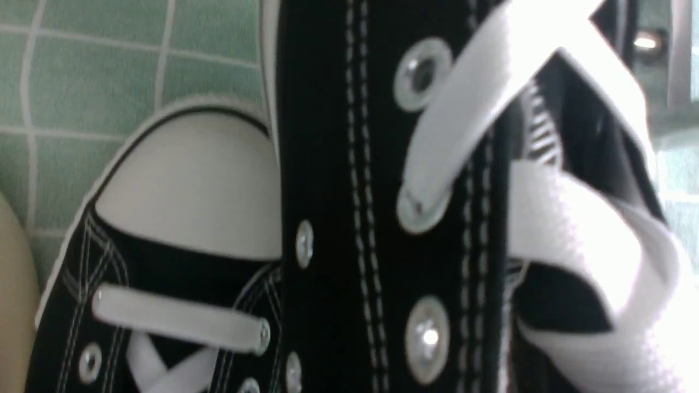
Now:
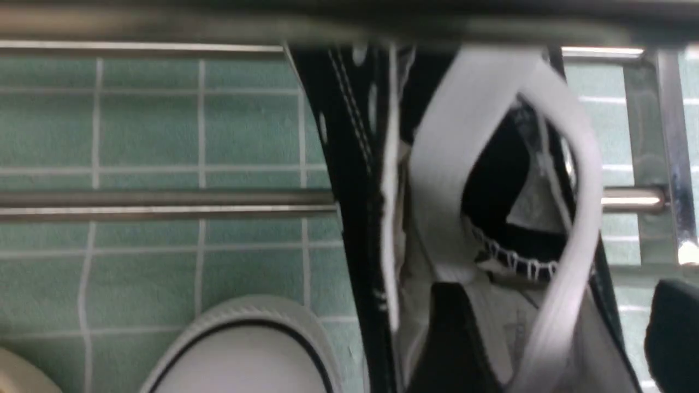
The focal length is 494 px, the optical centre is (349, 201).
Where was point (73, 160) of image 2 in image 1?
out of view
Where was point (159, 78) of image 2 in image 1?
out of view
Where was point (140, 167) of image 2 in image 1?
out of view
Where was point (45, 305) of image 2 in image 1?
out of view
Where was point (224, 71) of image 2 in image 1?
out of view
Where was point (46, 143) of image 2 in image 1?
out of view
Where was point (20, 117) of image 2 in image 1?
out of view
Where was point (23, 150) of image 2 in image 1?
out of view
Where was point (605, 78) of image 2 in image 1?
out of view
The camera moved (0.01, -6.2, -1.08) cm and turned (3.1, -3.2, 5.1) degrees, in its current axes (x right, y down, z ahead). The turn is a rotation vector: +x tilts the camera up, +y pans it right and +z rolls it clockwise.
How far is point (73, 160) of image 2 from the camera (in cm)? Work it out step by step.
Match in image 1: out of view, so can't triangulate
Depth: about 22.9 cm
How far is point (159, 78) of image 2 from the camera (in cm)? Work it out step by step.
Match in image 1: out of view, so can't triangulate
Depth: about 23.8 cm
